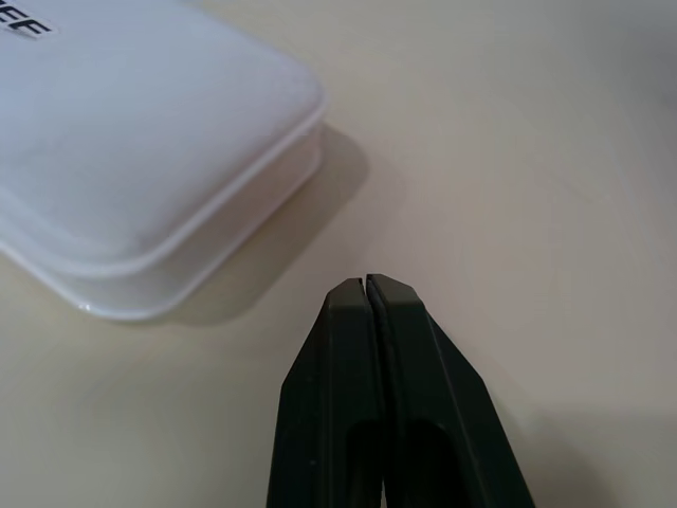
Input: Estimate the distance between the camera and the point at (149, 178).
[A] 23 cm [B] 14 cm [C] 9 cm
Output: [C] 9 cm
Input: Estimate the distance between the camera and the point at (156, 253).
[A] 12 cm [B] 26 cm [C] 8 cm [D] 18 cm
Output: [C] 8 cm
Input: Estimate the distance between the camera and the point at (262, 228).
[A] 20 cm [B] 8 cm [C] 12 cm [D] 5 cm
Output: [C] 12 cm
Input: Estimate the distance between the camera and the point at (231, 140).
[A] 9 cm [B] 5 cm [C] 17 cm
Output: [A] 9 cm
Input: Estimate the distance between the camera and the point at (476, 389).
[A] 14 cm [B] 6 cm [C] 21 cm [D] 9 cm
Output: [B] 6 cm
